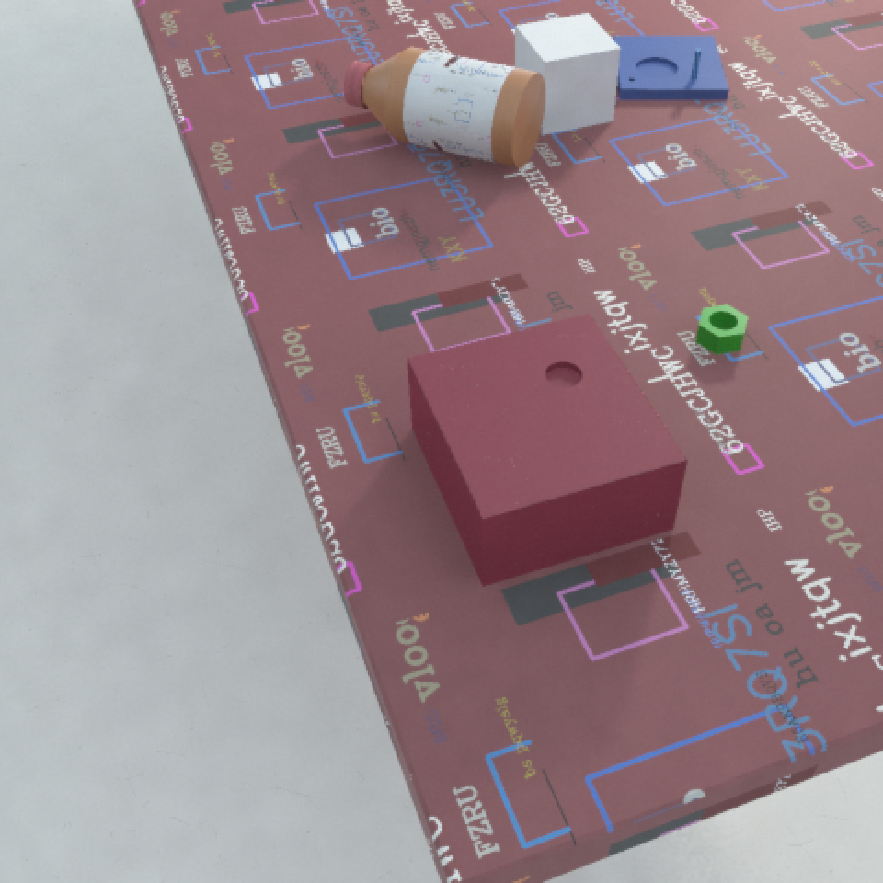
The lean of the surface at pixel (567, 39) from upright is 90 deg.
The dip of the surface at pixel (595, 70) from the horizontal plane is 90 deg.
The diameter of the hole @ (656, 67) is 32 mm.
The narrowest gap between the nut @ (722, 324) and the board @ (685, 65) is 252 mm.
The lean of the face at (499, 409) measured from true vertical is 90 deg.
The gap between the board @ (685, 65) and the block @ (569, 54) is 17 mm.
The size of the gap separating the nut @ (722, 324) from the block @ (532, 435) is 75 mm.
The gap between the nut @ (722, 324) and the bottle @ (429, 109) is 180 mm.
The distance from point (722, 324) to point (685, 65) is 295 mm.
